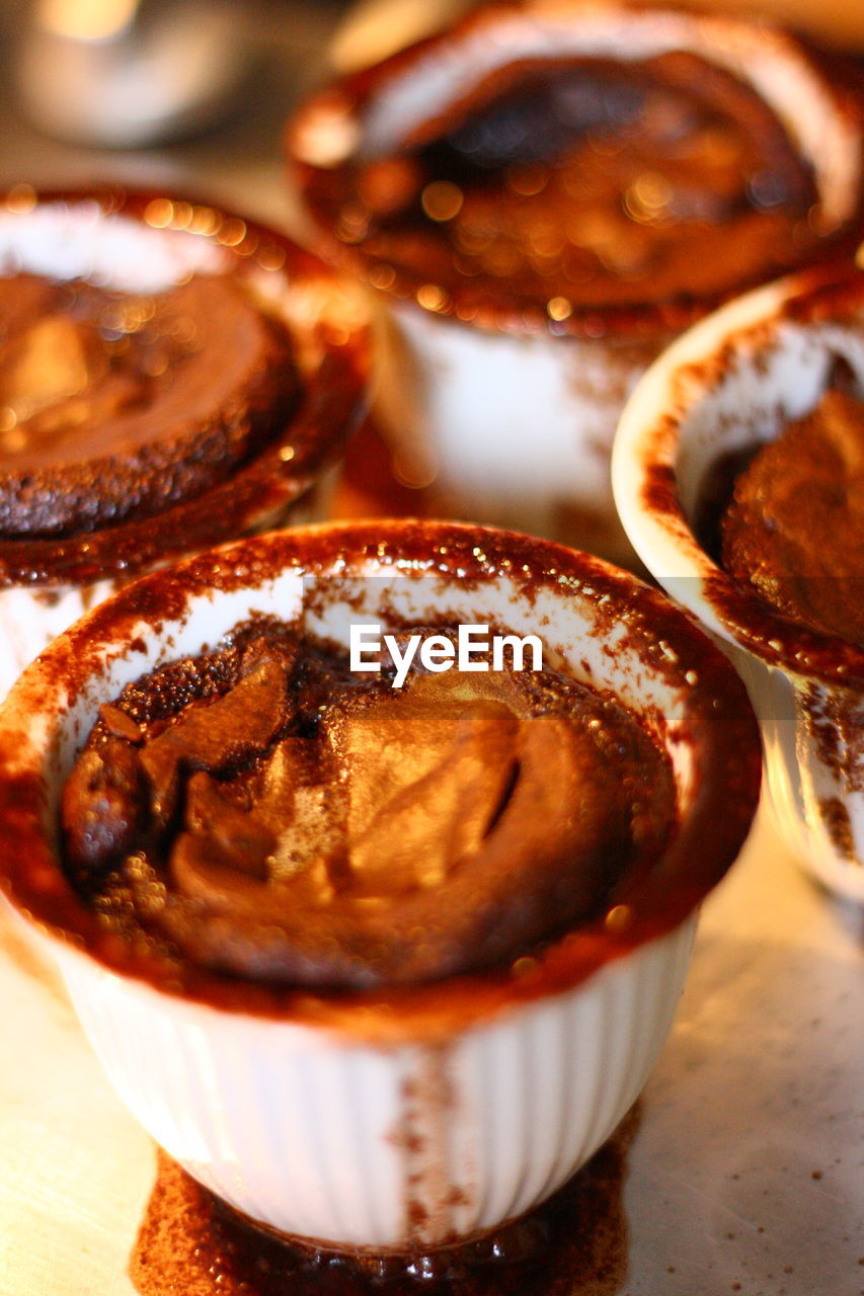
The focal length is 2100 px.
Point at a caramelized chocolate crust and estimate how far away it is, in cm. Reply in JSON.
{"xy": [359, 814], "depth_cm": 25.1}
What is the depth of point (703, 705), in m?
0.247
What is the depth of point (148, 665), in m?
0.268
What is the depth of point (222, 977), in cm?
22.7
